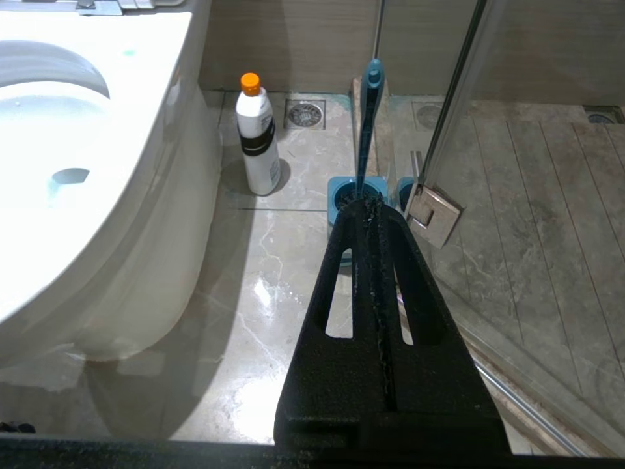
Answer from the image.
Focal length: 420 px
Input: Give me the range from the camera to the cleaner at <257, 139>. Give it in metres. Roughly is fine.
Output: 0.70 metres
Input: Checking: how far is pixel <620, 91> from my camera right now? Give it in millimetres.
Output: 287 millimetres
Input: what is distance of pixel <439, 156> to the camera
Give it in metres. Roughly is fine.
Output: 0.43 metres
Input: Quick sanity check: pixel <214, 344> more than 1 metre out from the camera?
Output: no
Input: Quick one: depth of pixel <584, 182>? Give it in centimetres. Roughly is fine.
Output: 35 centimetres
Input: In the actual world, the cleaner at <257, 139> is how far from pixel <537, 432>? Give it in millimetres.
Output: 596 millimetres
